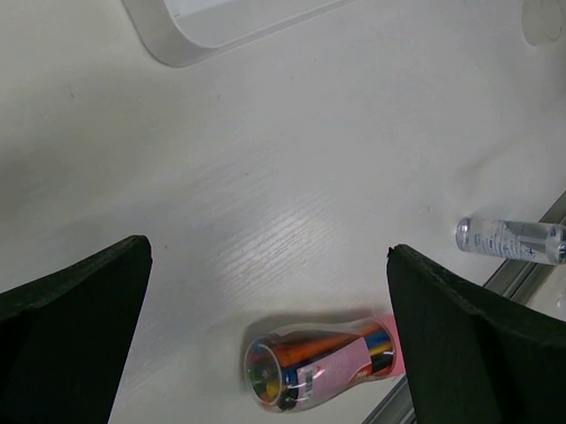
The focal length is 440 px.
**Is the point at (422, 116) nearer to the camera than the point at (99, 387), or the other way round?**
The point at (99, 387)

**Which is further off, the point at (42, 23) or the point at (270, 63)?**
The point at (270, 63)

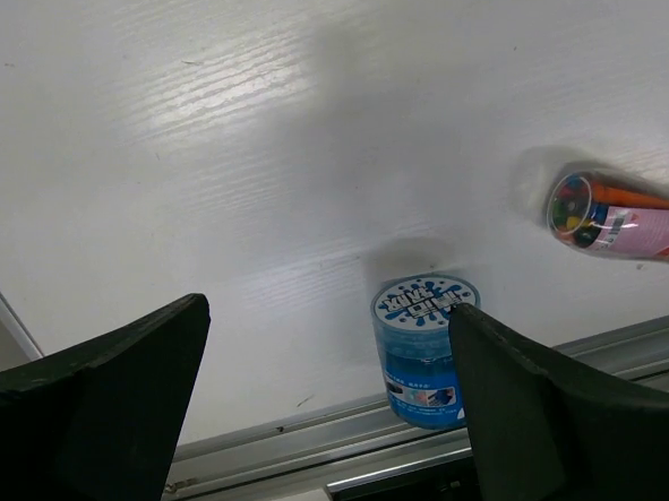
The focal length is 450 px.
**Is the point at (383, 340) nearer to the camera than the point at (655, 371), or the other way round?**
The point at (383, 340)

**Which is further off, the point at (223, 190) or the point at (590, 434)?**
The point at (223, 190)

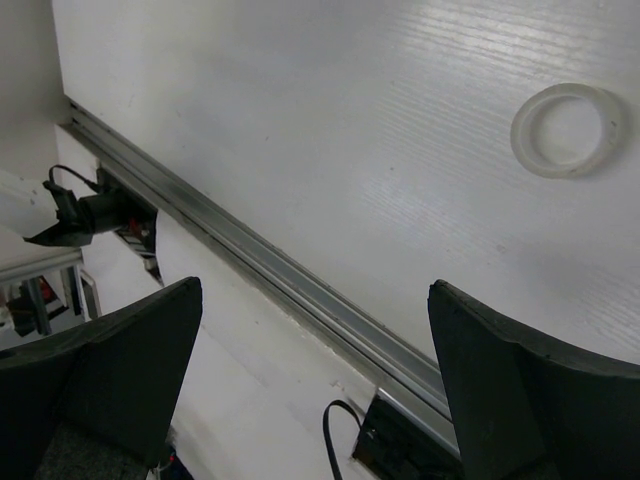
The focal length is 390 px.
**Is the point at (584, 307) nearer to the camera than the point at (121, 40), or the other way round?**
The point at (584, 307)

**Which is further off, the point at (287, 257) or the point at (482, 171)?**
The point at (287, 257)

